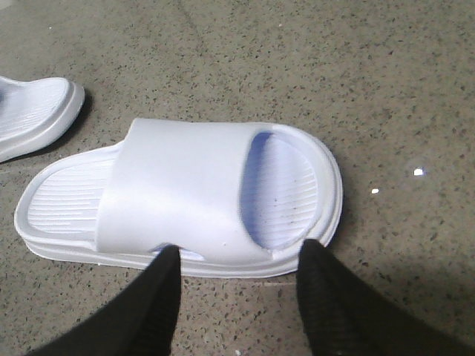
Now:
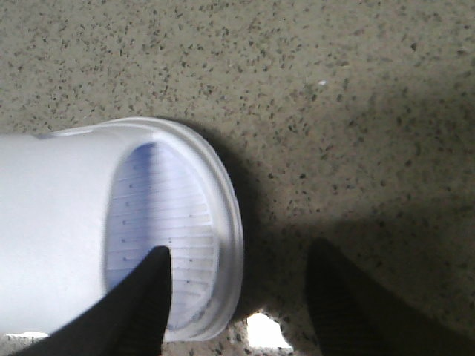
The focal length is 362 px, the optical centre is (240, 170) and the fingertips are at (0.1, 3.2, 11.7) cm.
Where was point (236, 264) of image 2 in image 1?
[336, 202]
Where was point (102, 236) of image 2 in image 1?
[238, 188]
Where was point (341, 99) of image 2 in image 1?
[410, 117]
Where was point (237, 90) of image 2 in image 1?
[330, 112]
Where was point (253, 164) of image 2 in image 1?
[340, 158]
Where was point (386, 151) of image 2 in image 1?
[445, 149]
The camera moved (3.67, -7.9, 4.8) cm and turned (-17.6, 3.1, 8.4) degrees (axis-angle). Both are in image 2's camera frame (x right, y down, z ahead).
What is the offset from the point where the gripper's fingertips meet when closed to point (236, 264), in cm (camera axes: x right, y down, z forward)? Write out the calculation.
Same point in image 1: (336, 202)
Lens distortion: small
Without the rotation = (336, 202) rotated by (17.6, -3.1, -8.4) degrees = (313, 77)
Parallax in y = 77 - 264 = -187 px
Pixels from centre = 77 - 170 = -93 px
Depth = (focal length * move down - pixels from centre * move ahead) / parallax = (362 * (-7.9) - (-93) * 4.8) / (-187) = (-2859.8 - (-446.4)) / (-187) = -2413.4 / (-187) = 12.9 cm
Right of the camera = (x - centre x) * depth / focal length = (236 - 240) * 12.9 / 362 = -0.1 cm
Down from the camera = (y - centre y) * depth / focal length = (264 - 170) * 12.9 / 362 = 3.3 cm
From the fingertips = (right, down, depth) - fingertips = (-0.1, 3.3, 12.9) - (0.1, 3.2, 11.7) = (-0.2, 0.1, 1.2) cm
Between the fingers? maybe
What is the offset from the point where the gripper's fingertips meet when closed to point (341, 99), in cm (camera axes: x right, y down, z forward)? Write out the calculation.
Same point in image 1: (410, 117)
Lens distortion: small
Without the rotation = (410, 117) rotated by (17.6, -3.1, -8.4) degrees = (385, -29)
Parallax in y = -29 - 99 = -128 px
Pixels from centre = -29 - 170 = -199 px
Depth = (focal length * move down - pixels from centre * move ahead) / parallax = (362 * (-7.9) - (-199) * 4.8) / (-128) = (-2859.8 - (-955.2)) / (-128) = -1904.6 / (-128) = 14.9 cm
Right of the camera = (x - centre x) * depth / focal length = (341 - 240) * 14.9 / 362 = 4.2 cm
Down from the camera = (y - centre y) * depth / focal length = (99 - 170) * 14.9 / 362 = -2.9 cm
From the fingertips = (right, down, depth) - fingertips = (4.2, -2.9, 14.9) - (0.1, 3.2, 11.7) = (4.1, -6.1, 3.2) cm
Between the fingers? no
